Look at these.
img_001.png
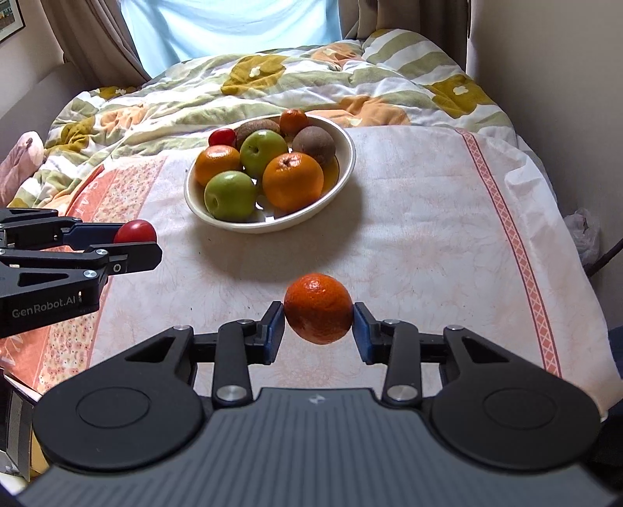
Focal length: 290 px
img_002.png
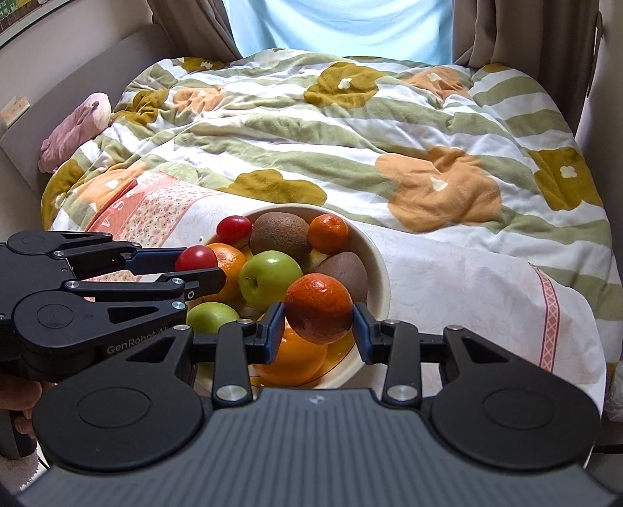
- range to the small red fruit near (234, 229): 27.7 cm.
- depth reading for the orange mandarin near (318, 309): 13.1 cm.
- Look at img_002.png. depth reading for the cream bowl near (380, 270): 24.1 cm.
